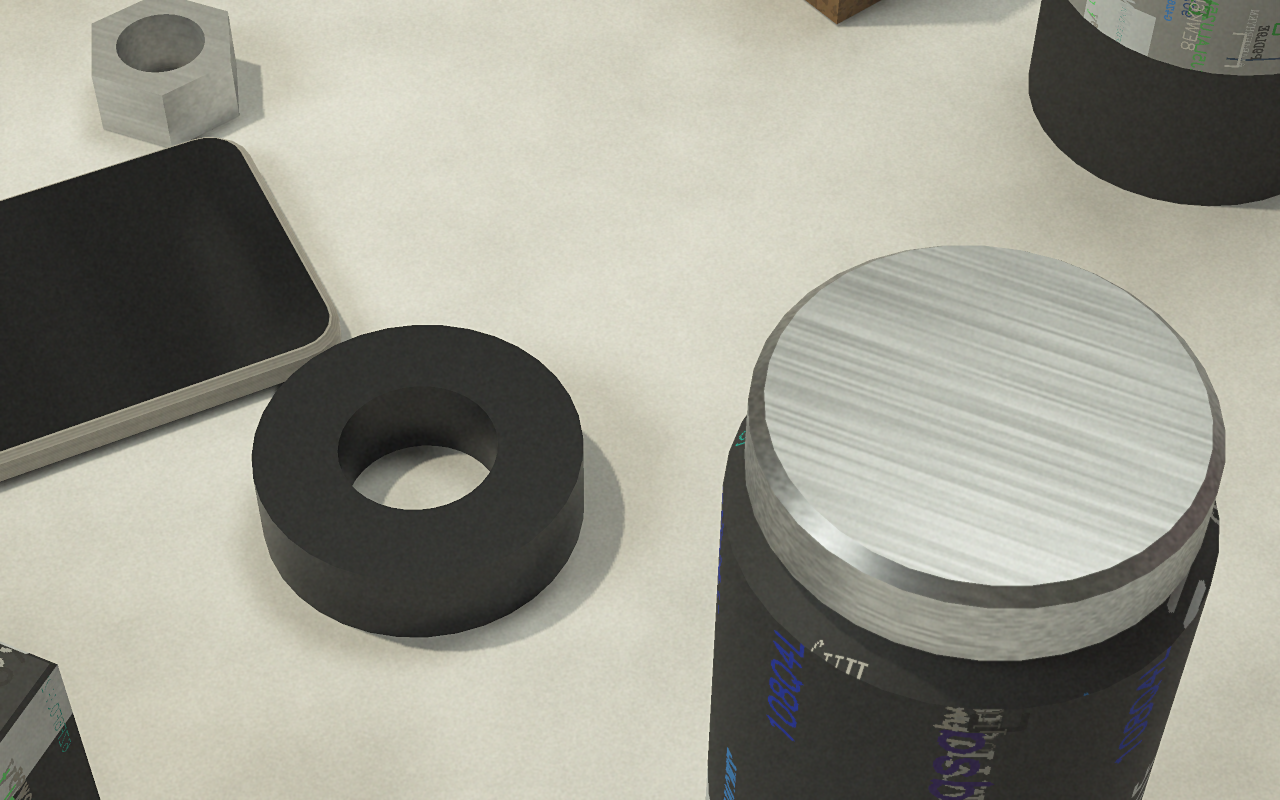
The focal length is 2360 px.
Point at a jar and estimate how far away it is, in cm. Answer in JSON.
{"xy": [961, 537], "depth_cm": 28.9}
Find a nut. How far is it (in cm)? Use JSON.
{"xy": [171, 93], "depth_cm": 54.3}
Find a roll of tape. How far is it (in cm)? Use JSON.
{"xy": [429, 549], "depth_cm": 45.5}
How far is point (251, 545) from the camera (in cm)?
47.9
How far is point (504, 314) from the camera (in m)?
0.521
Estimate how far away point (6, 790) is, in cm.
37.8
